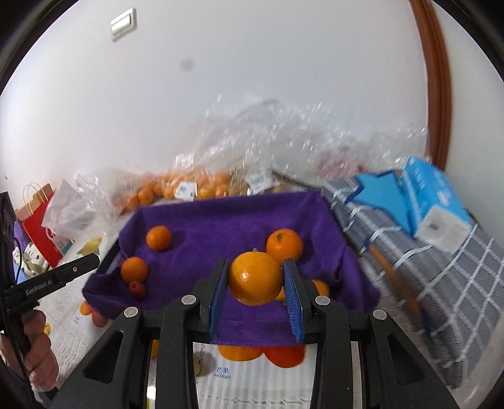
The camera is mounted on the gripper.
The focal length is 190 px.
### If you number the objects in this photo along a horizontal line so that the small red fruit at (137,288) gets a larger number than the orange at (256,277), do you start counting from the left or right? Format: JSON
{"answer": "right"}

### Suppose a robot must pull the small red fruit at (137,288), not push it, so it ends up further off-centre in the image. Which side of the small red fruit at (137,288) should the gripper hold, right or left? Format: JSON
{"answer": "left"}

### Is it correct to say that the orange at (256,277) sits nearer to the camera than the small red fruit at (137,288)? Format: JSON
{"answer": "yes"}

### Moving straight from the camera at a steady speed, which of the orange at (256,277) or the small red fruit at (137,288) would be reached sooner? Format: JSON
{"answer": "the orange"}

